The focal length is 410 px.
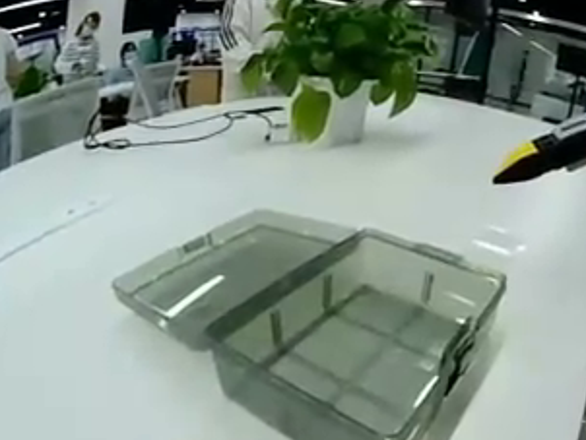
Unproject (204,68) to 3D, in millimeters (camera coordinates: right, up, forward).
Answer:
(-1118, 1764, 4508)

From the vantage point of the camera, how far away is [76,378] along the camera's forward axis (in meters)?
0.236

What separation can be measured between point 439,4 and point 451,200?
5341 millimetres

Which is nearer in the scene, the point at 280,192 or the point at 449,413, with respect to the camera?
the point at 449,413

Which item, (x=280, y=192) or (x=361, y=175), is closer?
(x=280, y=192)

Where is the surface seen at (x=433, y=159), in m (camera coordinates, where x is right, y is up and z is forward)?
(0.242, 0.113, 0.696)

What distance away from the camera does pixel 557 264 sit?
35.0 cm

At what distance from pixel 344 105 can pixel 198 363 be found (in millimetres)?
574

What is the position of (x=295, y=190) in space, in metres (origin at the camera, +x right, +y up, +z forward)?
(0.003, 0.037, 0.525)

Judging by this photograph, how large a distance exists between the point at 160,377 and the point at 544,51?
19.126 ft

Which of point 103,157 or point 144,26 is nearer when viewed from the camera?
point 103,157

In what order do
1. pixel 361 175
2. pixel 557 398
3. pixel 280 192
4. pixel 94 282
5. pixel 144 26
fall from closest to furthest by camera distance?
pixel 557 398 → pixel 94 282 → pixel 280 192 → pixel 361 175 → pixel 144 26

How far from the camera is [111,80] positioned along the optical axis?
10.724ft

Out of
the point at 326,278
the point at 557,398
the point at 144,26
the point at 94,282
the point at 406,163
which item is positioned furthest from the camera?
the point at 144,26

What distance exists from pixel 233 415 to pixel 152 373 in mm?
68

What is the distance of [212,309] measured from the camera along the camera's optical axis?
0.253m

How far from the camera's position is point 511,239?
403 millimetres

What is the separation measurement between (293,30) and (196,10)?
16.578 ft

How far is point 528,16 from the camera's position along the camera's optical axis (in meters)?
4.348

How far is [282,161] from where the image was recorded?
65.6cm

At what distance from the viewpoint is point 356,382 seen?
0.726ft

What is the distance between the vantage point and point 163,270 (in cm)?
30.4

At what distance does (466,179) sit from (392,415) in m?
0.485
